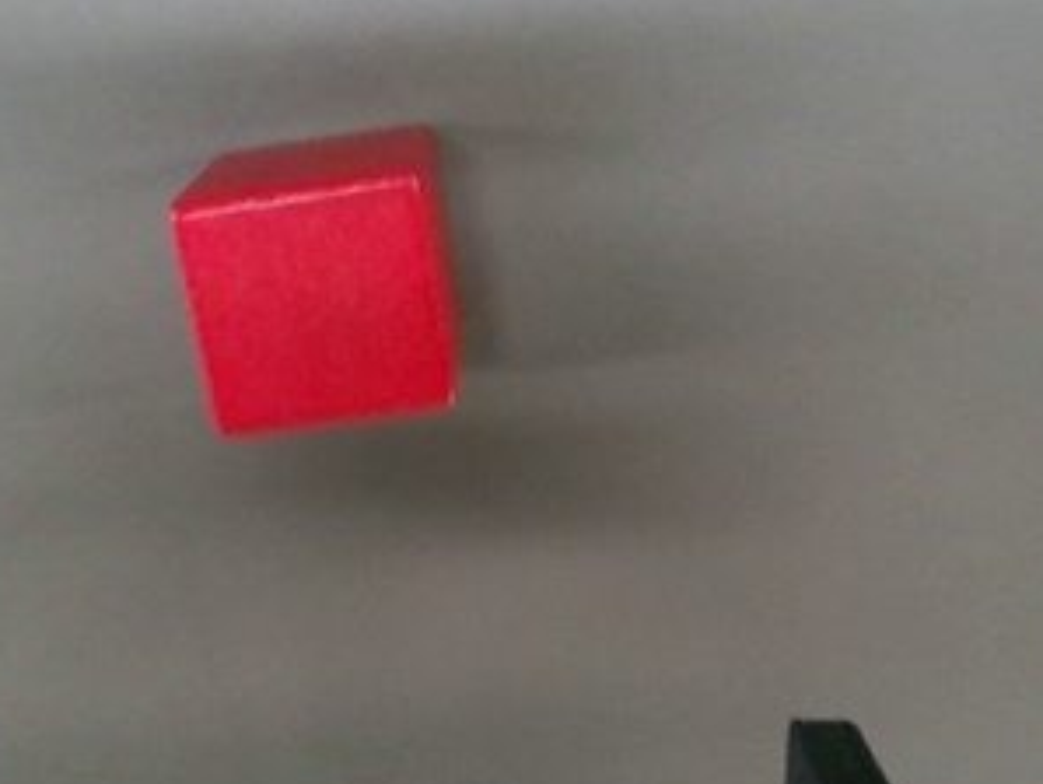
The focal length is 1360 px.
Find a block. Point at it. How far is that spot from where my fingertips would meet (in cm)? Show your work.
Where the fingertips would meet: pixel (391, 748), depth ≈ 16.4 cm
Block: pixel (320, 281), depth ≈ 26.7 cm
Forward = object depth − fingertip depth = 26.7 − 16.4 = 10.3 cm
Right of the fingertips ≈ -2.0 cm
Down from the fingertips ≈ -5.3 cm
Distance = √(forward² + right² + down²) = √(10.3² + (-2.0)² + (-5.3)²) = 11.8 cm
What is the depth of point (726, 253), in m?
0.315
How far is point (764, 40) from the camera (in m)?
0.302
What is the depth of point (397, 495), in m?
0.330
